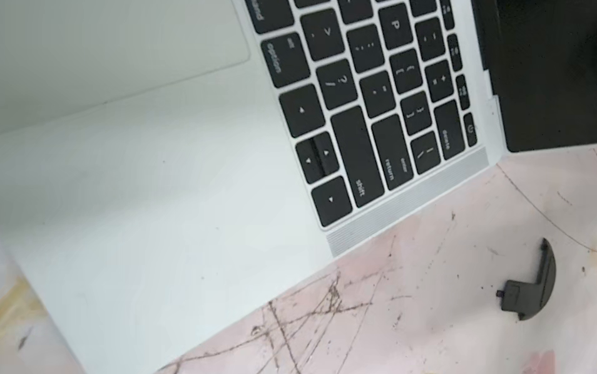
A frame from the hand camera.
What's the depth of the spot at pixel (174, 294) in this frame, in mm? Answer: About 168 millimetres.
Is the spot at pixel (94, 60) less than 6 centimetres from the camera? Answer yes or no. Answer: no
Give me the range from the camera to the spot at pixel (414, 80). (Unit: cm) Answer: That's 19.9 centimetres.
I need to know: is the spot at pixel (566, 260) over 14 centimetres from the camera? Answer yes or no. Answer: yes
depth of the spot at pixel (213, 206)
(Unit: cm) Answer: The depth is 17.0 centimetres.
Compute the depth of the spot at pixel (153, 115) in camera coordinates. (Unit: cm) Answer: Around 16.0 centimetres.
